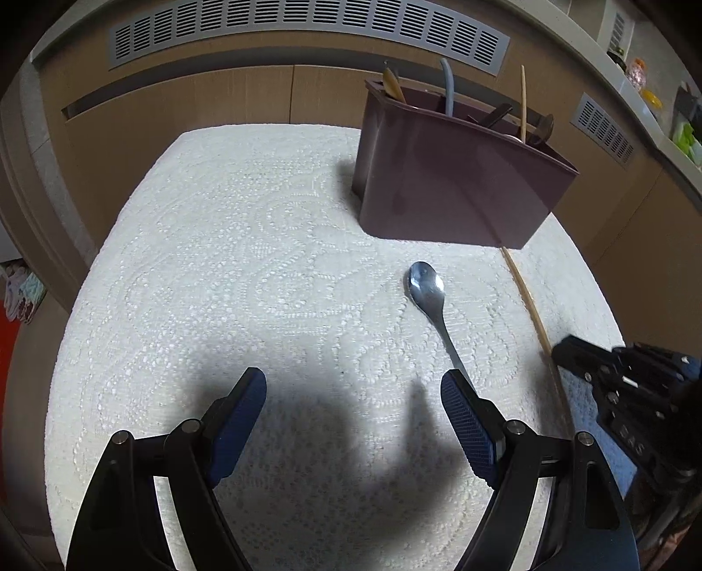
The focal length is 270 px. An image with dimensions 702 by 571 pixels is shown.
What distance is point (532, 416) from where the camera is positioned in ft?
0.448

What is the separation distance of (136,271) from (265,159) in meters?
0.173

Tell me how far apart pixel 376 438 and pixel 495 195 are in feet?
0.597

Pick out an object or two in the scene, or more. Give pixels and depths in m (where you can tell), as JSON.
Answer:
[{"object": "white lace tablecloth", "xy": [246, 245]}, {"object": "wooden chopstick", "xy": [529, 302], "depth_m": 0.193}, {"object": "metal spoon", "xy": [428, 291], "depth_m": 0.166}, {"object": "brown utensil caddy", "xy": [456, 185], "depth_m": 0.164}]

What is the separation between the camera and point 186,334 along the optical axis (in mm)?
134

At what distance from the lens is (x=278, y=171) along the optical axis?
0.774 ft

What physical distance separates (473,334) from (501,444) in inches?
4.33

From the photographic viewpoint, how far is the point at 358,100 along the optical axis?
30.6 centimetres

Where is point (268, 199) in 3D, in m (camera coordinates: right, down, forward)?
(-0.070, -0.081, 0.209)

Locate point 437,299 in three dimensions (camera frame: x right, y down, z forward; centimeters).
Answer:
(5.5, 0.2, 16.7)

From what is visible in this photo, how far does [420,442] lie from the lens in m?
0.123

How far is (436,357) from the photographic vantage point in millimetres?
153

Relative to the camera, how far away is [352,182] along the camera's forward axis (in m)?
0.232

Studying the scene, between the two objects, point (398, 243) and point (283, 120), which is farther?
point (283, 120)

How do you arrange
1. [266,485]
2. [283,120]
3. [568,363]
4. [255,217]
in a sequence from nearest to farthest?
1. [266,485]
2. [568,363]
3. [255,217]
4. [283,120]

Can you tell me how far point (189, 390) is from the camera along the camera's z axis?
0.383 ft

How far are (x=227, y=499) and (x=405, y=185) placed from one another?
0.669 feet

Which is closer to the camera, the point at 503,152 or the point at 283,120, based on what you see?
the point at 503,152
